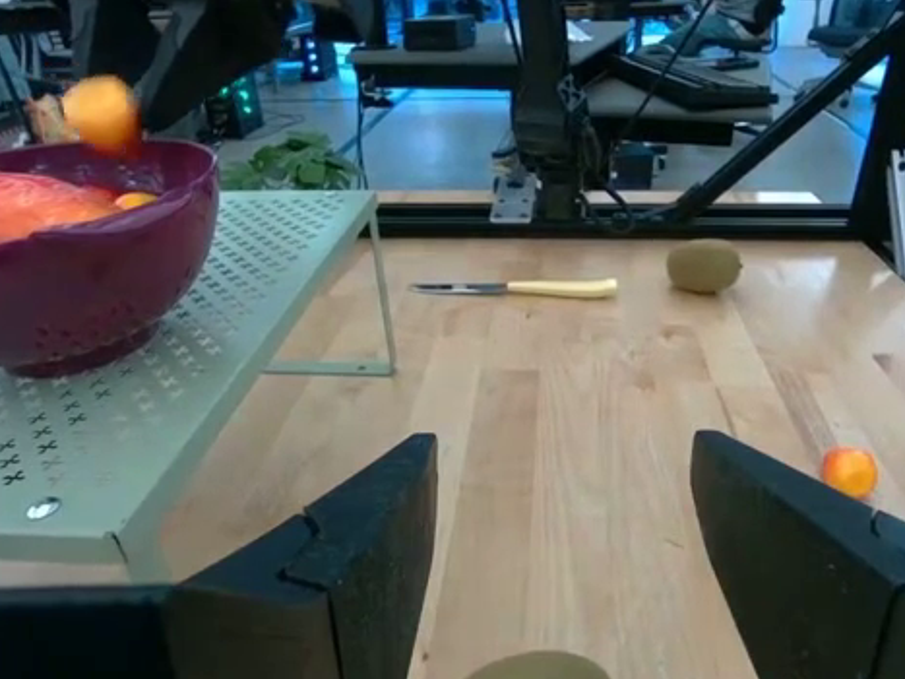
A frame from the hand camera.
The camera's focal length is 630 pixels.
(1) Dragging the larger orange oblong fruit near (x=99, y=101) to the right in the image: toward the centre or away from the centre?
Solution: Toward the centre.
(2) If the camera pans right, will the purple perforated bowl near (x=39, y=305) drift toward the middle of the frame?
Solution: No.
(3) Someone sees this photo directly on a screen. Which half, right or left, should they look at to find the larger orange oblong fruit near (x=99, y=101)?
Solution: Left.
